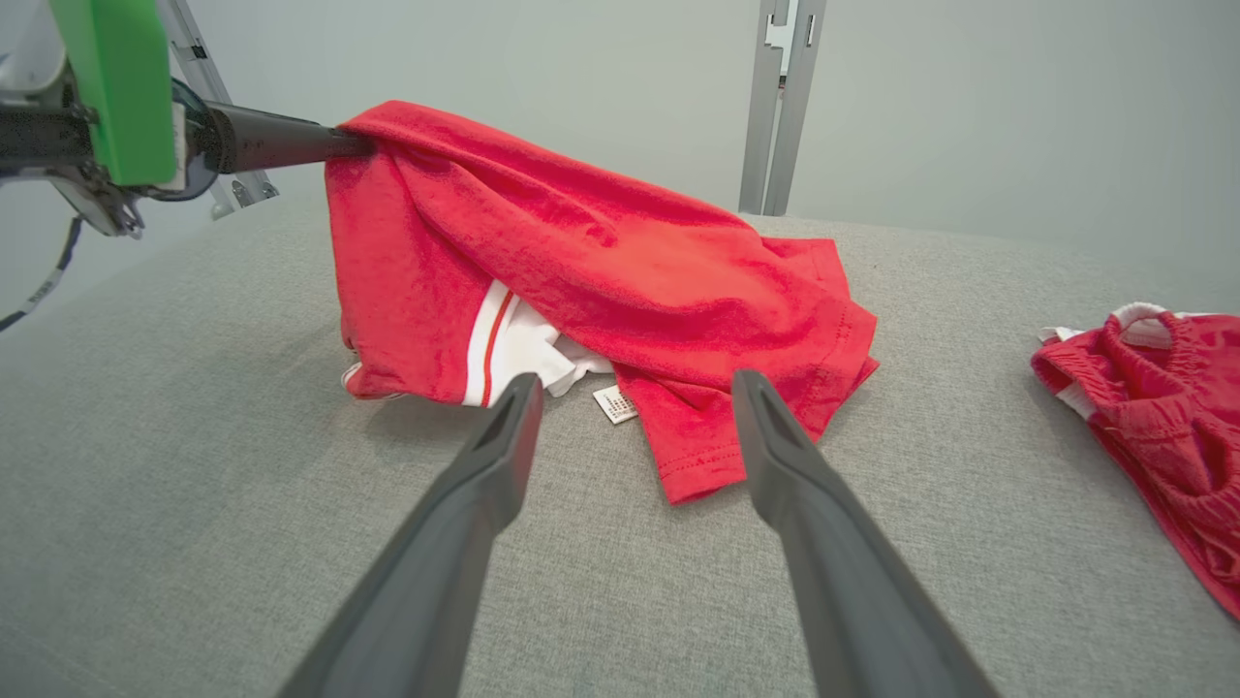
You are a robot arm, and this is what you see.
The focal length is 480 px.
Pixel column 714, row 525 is 0.000 m above the table.
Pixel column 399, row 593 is 0.145 m above the table.
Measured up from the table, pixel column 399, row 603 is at 0.145 m.
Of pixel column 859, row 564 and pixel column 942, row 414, pixel column 942, row 414 is lower.
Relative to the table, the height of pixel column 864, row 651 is 0.143 m.
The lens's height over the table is 0.209 m.
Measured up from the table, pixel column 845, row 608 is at 0.142 m.
